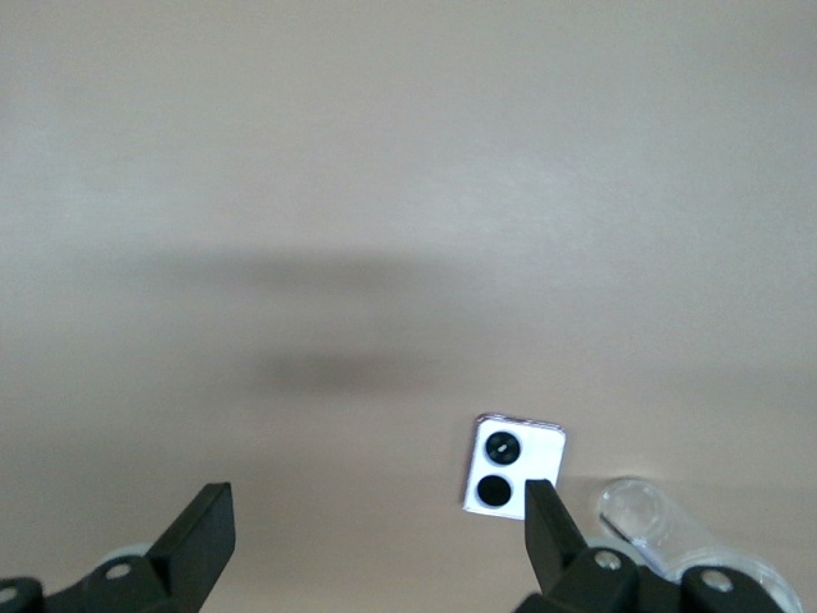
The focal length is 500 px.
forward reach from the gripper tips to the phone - 24.9 cm
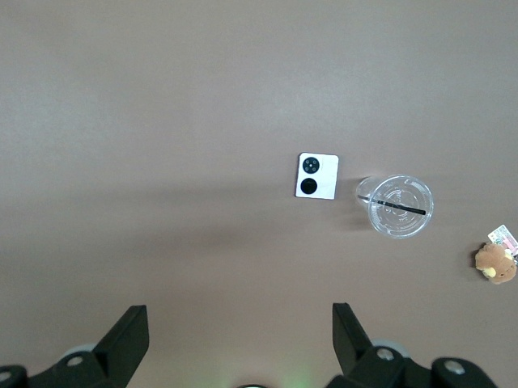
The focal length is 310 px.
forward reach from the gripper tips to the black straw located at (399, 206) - 31.2 cm
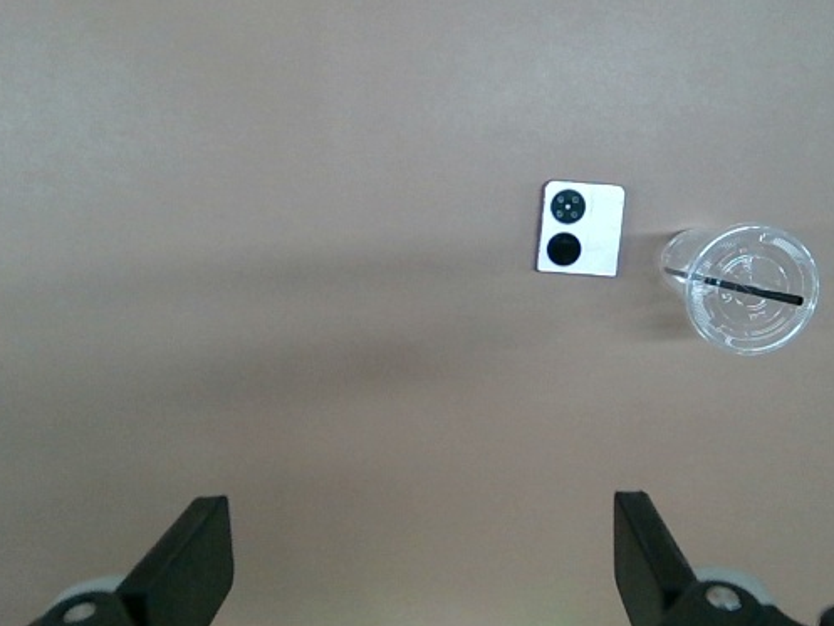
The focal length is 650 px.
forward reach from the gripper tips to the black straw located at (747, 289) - 31.9 cm
